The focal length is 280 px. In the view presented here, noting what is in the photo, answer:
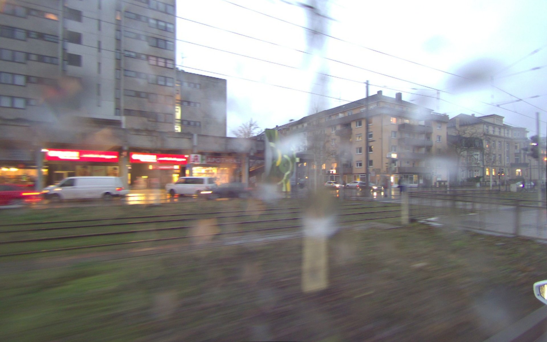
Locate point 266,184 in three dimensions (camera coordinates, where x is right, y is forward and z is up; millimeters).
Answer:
(-1287, 38054, -1464)

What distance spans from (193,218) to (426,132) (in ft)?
208

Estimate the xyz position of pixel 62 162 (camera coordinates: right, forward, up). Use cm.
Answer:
(-2656, 3498, 124)

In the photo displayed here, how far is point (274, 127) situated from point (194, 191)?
15929 mm

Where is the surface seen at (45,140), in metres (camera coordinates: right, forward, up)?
(-23.61, 28.78, 3.18)

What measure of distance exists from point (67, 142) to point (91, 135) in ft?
24.4

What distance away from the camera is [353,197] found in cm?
2003

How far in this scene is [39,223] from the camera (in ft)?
27.7

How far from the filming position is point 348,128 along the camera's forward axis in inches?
2405

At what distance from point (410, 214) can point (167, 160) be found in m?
29.2

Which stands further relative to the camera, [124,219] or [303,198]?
[303,198]

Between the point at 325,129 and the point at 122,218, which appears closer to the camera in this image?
the point at 122,218

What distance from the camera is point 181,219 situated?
9542 millimetres

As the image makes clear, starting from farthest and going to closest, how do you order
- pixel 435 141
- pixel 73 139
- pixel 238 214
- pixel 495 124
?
pixel 495 124 > pixel 435 141 > pixel 73 139 > pixel 238 214

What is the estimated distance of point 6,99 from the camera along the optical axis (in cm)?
3447

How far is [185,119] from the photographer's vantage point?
52.7m

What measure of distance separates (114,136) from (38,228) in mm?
24132

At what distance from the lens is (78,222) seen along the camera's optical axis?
8676 millimetres

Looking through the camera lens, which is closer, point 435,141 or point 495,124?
point 435,141

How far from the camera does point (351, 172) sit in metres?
61.5

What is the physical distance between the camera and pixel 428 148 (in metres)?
60.9

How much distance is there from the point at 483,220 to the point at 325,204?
25.2ft

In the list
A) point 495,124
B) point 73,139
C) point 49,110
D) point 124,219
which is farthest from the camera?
point 495,124
